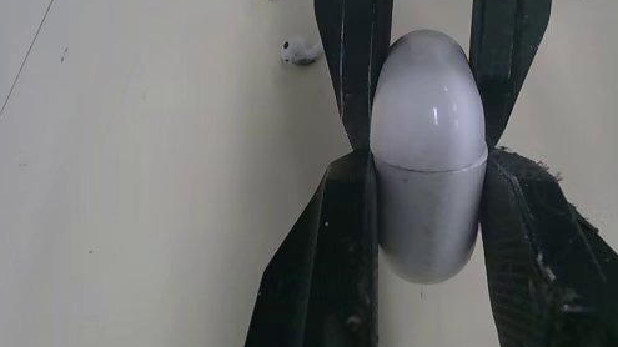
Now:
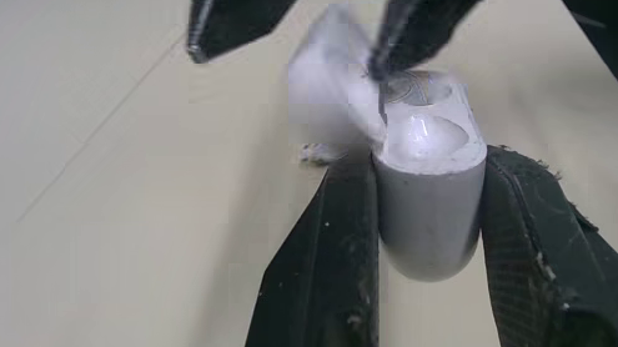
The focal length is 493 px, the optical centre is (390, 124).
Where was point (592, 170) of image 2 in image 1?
[603, 47]
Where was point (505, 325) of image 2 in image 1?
on the gripper
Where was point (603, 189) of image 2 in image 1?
[615, 70]
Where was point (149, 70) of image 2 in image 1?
out of view
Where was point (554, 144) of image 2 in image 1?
[563, 16]
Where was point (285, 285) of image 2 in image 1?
on the gripper
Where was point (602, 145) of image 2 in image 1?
[614, 14]
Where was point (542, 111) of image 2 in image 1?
out of view
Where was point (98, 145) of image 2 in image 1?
[42, 57]
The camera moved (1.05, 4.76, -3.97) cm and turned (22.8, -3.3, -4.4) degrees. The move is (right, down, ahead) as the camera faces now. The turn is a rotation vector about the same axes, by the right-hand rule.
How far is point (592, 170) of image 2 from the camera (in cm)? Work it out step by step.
Same point in image 1: (603, 47)
Lens distortion: small
Corrected for the turn = (603, 47) rotated by (-22.8, 3.3, 4.4) degrees = (641, 266)
Disparity in y = 266 − 170 = 96 px
Pixels from centre = 266 − 124 = 142 px
Depth = (focal length × move down − pixels from centre × move ahead) / disparity = (493 × 4.76 − 142 × (-3.97)) / 96 = (2346.68 − (-563.74)) / 96 = 2910.42 / 96 = 30.3 cm
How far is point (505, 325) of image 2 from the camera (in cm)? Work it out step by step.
Same point in image 1: it moves with the camera, so can't triangulate
Estimated depth ≈ 7.5 cm
